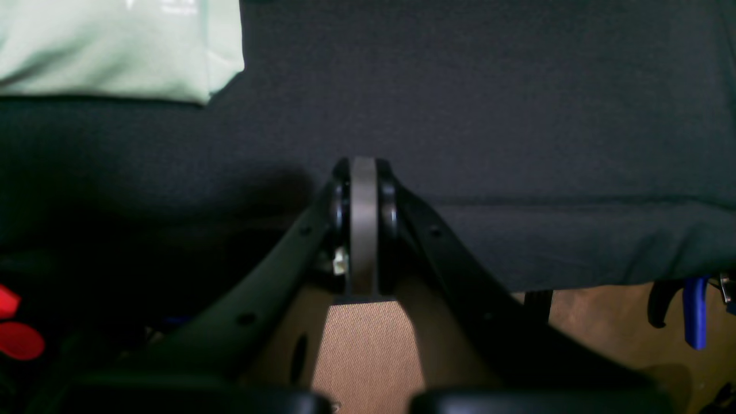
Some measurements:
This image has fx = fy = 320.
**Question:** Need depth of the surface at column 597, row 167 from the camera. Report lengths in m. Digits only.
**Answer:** 0.20

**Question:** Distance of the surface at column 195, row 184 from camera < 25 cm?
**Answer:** yes

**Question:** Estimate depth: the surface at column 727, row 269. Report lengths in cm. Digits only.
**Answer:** 26

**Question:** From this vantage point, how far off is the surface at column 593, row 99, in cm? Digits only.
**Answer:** 19

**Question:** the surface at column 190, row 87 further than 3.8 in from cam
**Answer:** yes

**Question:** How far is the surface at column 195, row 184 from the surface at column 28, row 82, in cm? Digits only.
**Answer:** 7

